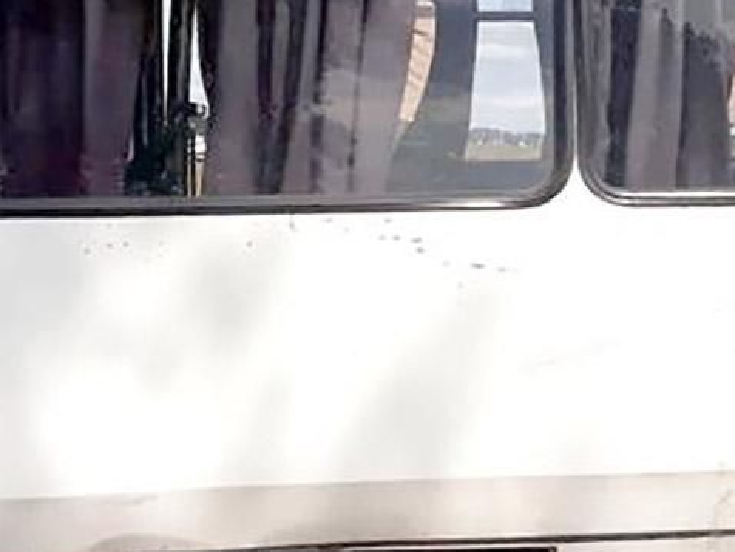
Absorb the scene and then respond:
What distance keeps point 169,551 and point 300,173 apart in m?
0.98

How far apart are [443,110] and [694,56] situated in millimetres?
670

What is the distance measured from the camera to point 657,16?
441cm

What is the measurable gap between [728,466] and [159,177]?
1.60m

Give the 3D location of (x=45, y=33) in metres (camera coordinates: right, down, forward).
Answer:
(-0.78, -0.59, 4.09)

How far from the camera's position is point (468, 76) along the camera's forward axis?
4.34 m

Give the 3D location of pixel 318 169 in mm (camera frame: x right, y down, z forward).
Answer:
(-122, -265, 4251)

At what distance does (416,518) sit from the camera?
168 inches

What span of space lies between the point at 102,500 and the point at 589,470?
121 centimetres

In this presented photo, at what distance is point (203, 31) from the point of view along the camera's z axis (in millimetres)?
4200

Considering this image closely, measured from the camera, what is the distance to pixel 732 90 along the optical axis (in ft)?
14.8

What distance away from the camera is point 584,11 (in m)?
4.34

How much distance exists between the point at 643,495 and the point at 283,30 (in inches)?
57.9

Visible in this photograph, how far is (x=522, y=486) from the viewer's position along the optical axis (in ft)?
14.1

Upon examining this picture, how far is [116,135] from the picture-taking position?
13.6ft

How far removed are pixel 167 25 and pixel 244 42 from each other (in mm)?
196

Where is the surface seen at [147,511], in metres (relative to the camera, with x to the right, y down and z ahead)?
(-0.53, 0.57, 4.11)

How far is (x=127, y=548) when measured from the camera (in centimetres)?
412
